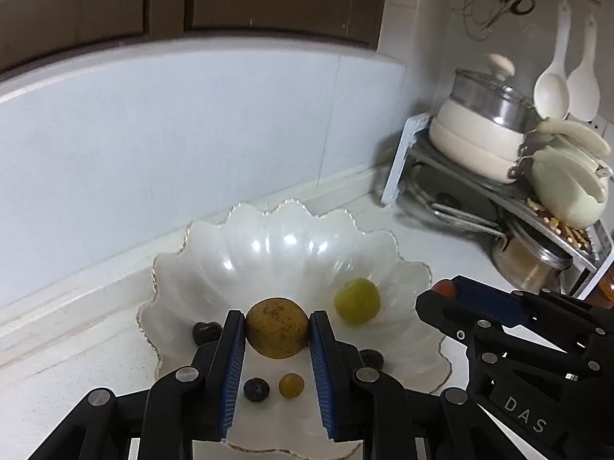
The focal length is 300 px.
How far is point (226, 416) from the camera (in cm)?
7.2
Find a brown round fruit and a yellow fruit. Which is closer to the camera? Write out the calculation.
Brown round fruit: pixel (275, 323), depth ≈ 11.2 cm
Yellow fruit: pixel (358, 302), depth ≈ 28.4 cm
Depths: 11.2 < 28.4
Closer: brown round fruit
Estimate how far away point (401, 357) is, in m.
0.257
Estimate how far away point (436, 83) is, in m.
0.503
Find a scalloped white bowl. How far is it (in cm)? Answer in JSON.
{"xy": [299, 256], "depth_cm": 35.6}
